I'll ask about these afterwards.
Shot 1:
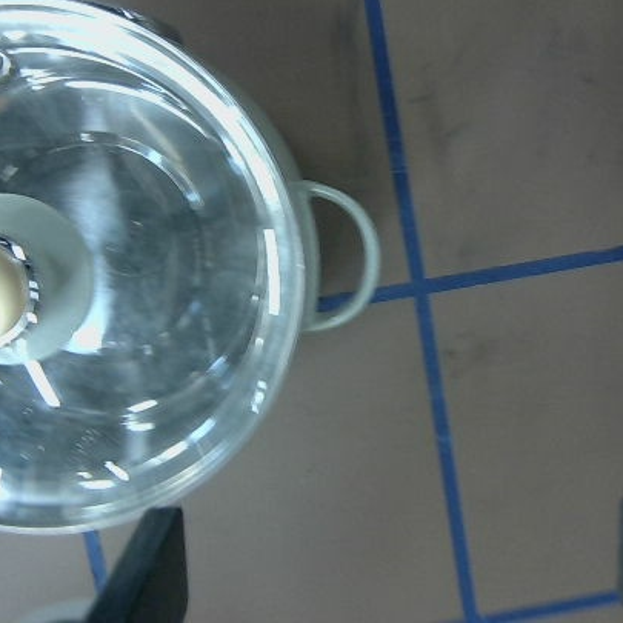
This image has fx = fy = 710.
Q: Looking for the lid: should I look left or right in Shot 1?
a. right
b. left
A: b. left
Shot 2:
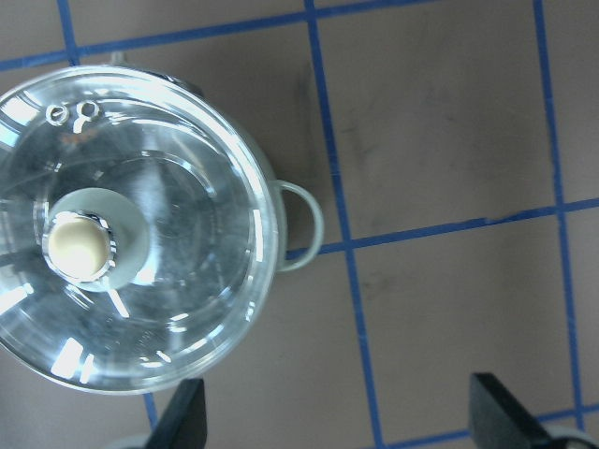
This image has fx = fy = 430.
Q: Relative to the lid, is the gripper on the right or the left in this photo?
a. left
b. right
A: b. right
